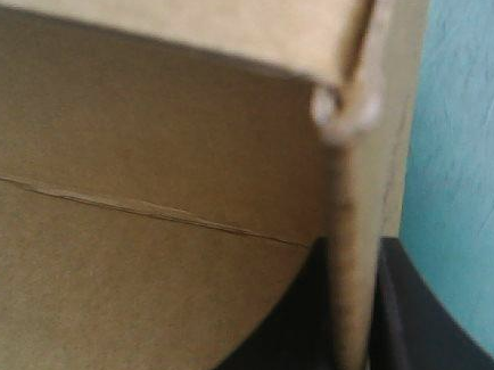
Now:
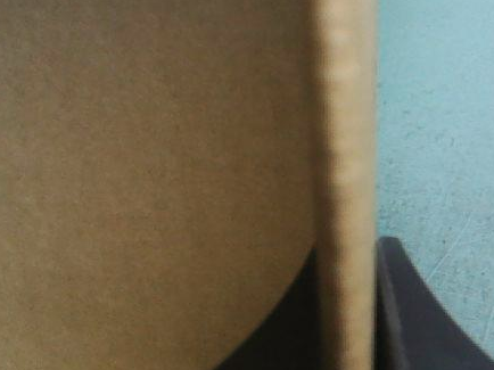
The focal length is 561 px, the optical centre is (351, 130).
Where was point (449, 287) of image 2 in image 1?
[450, 72]
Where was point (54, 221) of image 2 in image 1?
out of view
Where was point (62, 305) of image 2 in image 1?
out of view
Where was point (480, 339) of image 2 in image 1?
[484, 122]
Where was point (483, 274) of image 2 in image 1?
[487, 57]
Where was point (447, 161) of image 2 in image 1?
out of view
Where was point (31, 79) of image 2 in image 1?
out of view
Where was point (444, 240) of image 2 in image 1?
[445, 24]
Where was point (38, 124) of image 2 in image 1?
out of view
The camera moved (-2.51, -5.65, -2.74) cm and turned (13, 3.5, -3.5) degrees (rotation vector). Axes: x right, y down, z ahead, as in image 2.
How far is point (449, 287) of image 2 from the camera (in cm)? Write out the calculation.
Match in image 1: (450, 72)
Lens distortion: small
Corrected for the turn = (450, 72) rotated by (-13, -3.5, 3.5) degrees = (415, 205)
Disparity in y = 205 - 287 = -82 px
Pixels from centre = 205 - 130 = 75 px
Depth = (focal length × move down - pixels from centre × move ahead) / disparity = (561 × (-5.65) - 75 × (-2.74)) / (-82) = (-3169.65 - (-205.5)) / (-82) = -2964.15 / (-82) = 36.1 cm
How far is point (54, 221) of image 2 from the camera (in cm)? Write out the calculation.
Match in image 1: out of view, so can't triangulate
Depth by eye ≈ 19.7 cm
